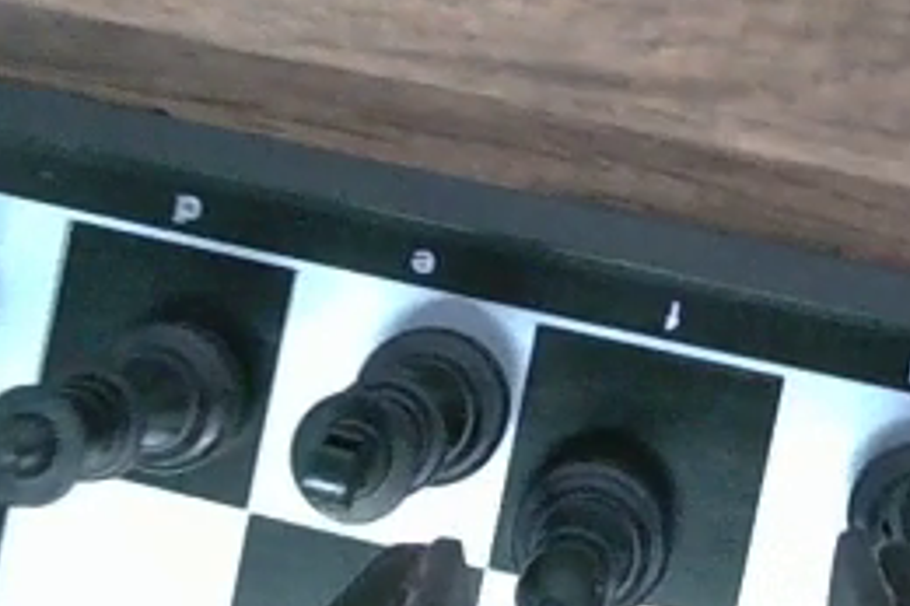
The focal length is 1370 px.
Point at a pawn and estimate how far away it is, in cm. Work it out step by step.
Location: (596, 534)
Edges: (512, 539), (670, 539)
Size in the image = 670 − 512 = 158 px
Real size ≈ 1.9 cm
Depth = focal length × real size ÷ size in the image = 1370 × 1.9 ÷ 158 = 16.5 cm
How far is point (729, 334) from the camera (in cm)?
17.0
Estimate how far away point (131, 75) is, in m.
0.196
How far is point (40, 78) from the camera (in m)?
0.197
